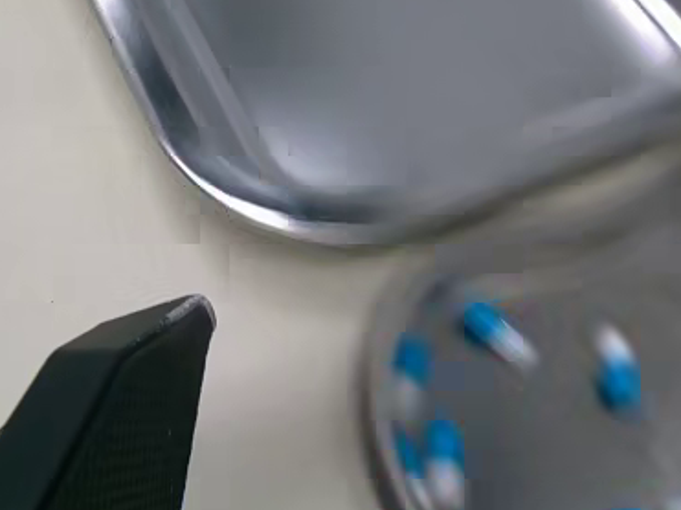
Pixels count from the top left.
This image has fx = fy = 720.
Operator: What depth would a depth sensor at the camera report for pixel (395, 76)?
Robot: Approx. 234 millimetres
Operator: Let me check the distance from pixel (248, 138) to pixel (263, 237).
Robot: Approx. 32 millimetres
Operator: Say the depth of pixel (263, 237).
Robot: Approx. 195 millimetres
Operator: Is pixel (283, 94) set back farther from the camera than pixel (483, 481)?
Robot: Yes
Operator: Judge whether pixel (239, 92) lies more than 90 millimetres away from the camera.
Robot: Yes
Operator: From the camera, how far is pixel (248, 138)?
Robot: Approx. 208 millimetres
